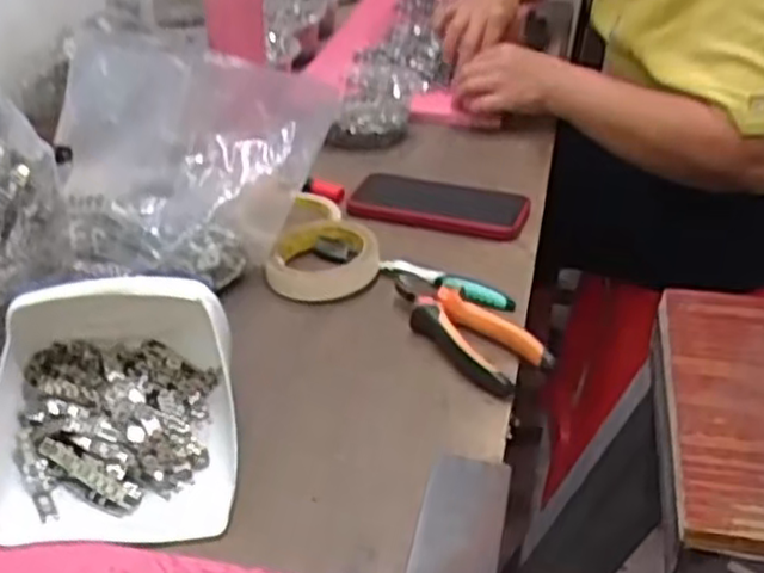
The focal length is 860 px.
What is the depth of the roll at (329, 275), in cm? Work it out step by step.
Edges: (266, 262), (380, 262)
True size across the view ≈ 9.9 cm
Apparent size = 380 - 266 = 114 px
Depth = focal length · true size / apparent size = 860 · 9.9 / 114 = 74.7 cm
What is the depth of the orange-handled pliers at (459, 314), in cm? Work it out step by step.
Edges: (395, 278), (551, 369)
True size across the view ≈ 13.8 cm
Apparent size = √((551 - 395)² + (369 - 278)²) = 181 px
Depth = focal length · true size / apparent size = 860 · 13.8 / 181 = 65.6 cm
